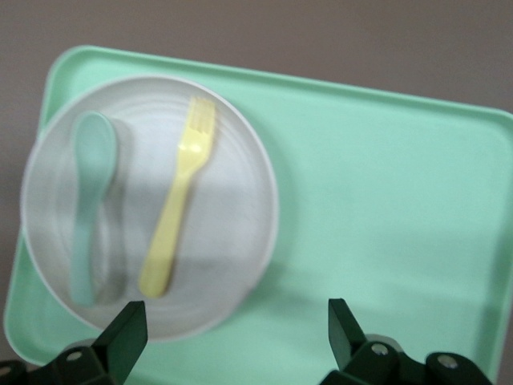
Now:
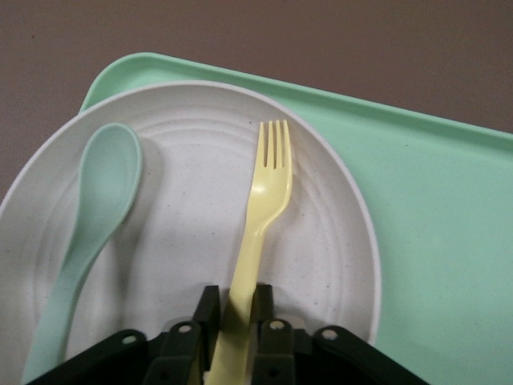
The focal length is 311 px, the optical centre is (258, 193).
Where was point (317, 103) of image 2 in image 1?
[222, 75]
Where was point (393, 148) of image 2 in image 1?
[278, 104]
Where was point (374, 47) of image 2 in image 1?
[264, 23]
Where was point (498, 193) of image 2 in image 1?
[348, 129]
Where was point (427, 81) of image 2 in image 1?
[302, 48]
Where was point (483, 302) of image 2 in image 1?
[336, 202]
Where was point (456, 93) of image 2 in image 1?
[323, 56]
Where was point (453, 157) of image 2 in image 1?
[319, 106]
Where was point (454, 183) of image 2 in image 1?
[319, 125]
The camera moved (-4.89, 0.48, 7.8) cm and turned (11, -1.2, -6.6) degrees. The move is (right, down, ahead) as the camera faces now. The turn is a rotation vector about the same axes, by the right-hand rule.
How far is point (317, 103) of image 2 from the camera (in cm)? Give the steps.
In image 1: (222, 75)
Lens distortion: small
With the camera's turn undone = (222, 75) rotated by (-11, 1.2, 6.6) degrees = (240, 137)
Shift in x = 240 - 317 = -77 px
Pixels from centre = 240 - 258 = -18 px
Depth = (focal length * move right - pixels from centre * move ahead) / shift = (311 * (-4.89) - (-18) * 7.8) / (-77) = (-1520.79 - (-140.4)) / (-77) = -1380.39 / (-77) = 17.9 cm
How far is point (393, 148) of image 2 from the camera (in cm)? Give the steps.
In image 1: (278, 104)
Lens distortion: small
With the camera's turn undone = (278, 104) rotated by (-11, 1.2, 6.6) degrees = (290, 169)
Shift in x = 290 - 393 = -103 px
Pixels from centre = 290 - 258 = 32 px
Depth = (focal length * move right - pixels from centre * move ahead) / shift = (311 * (-4.89) - 32 * 7.8) / (-103) = (-1520.79 - 249.6) / (-103) = -1770.39 / (-103) = 17.2 cm
